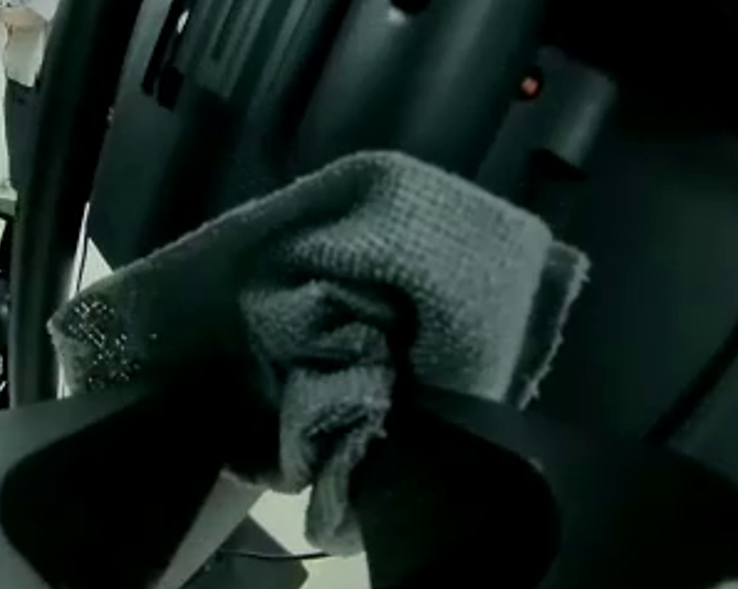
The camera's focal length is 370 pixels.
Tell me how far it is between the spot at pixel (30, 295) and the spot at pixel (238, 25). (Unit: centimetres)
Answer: Close to 26.2 centimetres.
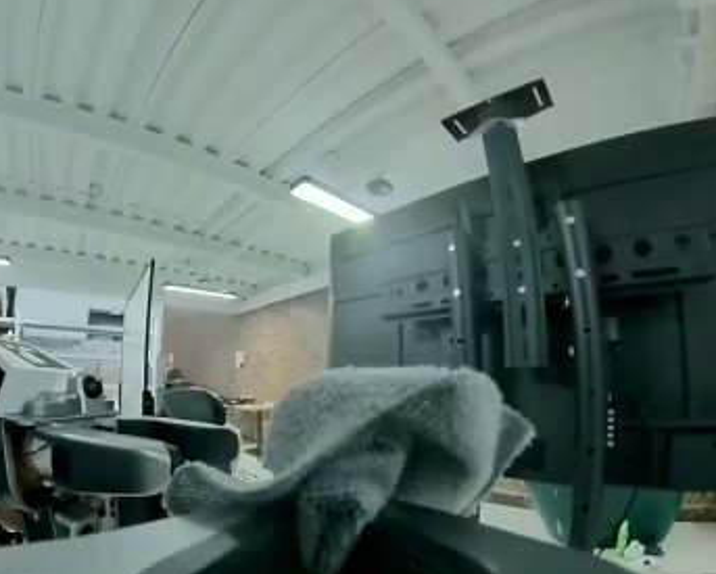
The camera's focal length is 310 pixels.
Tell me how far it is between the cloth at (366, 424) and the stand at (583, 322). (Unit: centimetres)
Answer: Close to 50.6 centimetres.
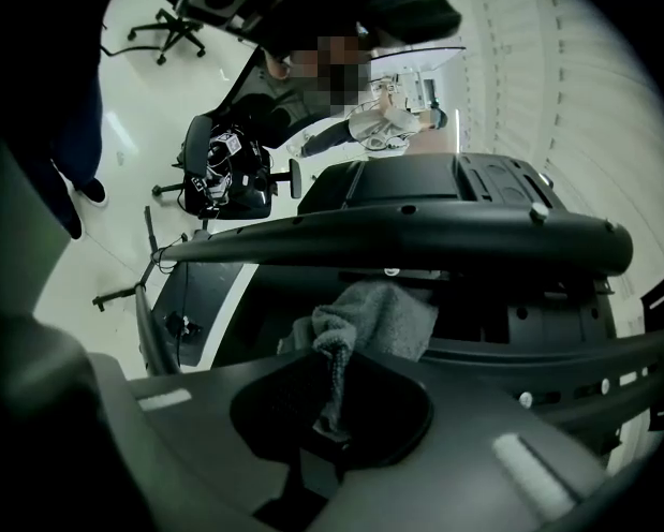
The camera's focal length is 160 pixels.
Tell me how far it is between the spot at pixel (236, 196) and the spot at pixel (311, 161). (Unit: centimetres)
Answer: Close to 177.2 centimetres.
